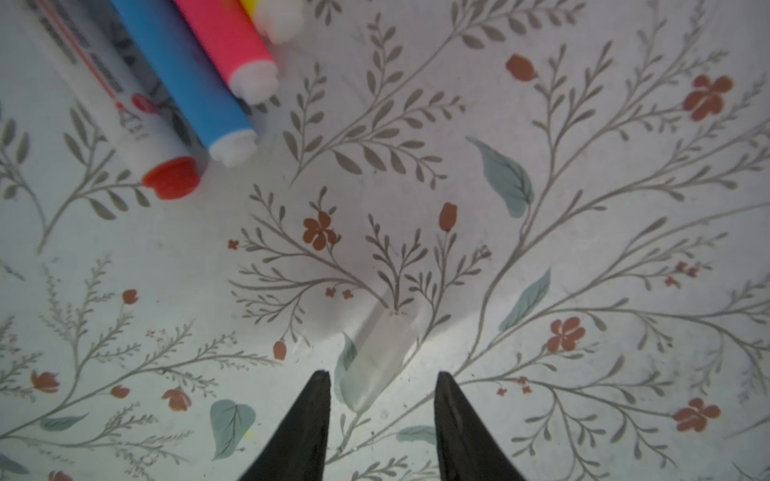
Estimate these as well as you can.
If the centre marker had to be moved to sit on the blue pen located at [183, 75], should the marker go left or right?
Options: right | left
left

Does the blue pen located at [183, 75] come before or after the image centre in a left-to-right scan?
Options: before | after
before

